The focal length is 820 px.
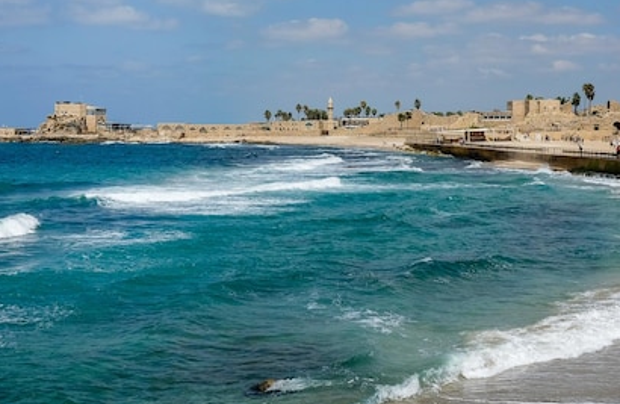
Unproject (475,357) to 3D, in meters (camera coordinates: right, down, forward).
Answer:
(2.36, 2.22, 11.68)

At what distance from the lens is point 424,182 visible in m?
48.3

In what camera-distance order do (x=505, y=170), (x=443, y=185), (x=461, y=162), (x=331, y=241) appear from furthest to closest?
(x=461, y=162) > (x=505, y=170) > (x=443, y=185) > (x=331, y=241)

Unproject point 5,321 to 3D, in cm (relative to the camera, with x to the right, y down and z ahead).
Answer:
(-522, 204, 1412)

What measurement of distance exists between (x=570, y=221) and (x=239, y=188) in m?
20.3

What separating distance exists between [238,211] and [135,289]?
51.1 ft

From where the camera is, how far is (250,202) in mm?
35985

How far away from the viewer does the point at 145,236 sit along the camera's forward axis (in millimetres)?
25100

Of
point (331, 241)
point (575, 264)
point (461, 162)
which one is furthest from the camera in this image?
point (461, 162)

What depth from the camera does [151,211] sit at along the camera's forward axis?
33130 mm

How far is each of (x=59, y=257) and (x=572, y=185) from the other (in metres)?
31.2

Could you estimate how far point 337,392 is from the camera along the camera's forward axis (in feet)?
33.9

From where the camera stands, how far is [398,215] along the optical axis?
31.0m

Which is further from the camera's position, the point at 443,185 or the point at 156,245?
the point at 443,185

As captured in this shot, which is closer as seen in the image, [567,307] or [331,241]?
[567,307]

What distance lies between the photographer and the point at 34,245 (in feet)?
76.3

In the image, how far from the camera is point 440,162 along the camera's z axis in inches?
2771

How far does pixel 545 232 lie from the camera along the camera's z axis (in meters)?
25.9

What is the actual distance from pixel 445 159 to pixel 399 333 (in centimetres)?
6300

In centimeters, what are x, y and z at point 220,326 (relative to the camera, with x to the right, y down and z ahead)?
(-152, 209, 1390)

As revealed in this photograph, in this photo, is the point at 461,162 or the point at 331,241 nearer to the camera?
the point at 331,241

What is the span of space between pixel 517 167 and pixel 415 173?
371 inches

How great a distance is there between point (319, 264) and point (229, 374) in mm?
9011
